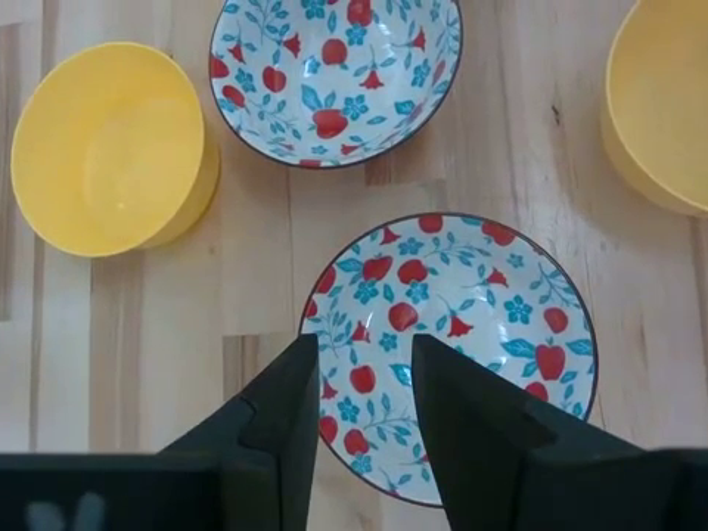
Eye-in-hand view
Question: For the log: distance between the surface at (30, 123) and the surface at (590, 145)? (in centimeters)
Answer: 30.7

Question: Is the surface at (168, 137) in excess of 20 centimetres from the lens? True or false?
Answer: True

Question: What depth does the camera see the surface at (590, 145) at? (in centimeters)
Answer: 25.3

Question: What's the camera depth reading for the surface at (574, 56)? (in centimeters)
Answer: 26.0

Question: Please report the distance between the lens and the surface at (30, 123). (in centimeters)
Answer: 25.9

